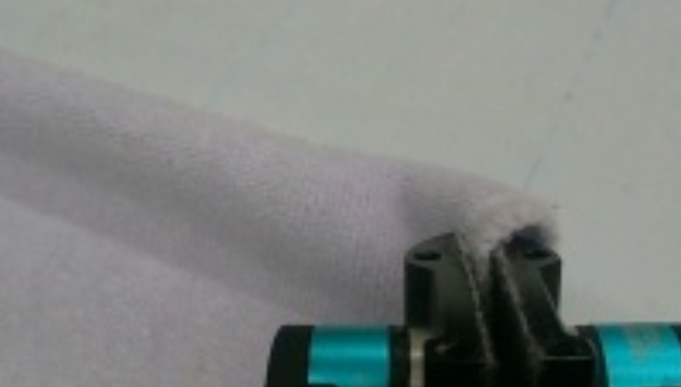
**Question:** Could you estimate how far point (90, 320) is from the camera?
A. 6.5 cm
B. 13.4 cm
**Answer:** B. 13.4 cm

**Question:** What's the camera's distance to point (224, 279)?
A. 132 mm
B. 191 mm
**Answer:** A. 132 mm

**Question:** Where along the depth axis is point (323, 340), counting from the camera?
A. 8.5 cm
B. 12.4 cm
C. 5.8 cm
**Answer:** A. 8.5 cm

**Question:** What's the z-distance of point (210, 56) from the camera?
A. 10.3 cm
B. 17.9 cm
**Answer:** B. 17.9 cm

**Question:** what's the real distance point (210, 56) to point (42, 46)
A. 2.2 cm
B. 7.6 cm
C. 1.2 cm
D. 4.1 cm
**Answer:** D. 4.1 cm

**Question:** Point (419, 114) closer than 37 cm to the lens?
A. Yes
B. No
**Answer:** A. Yes

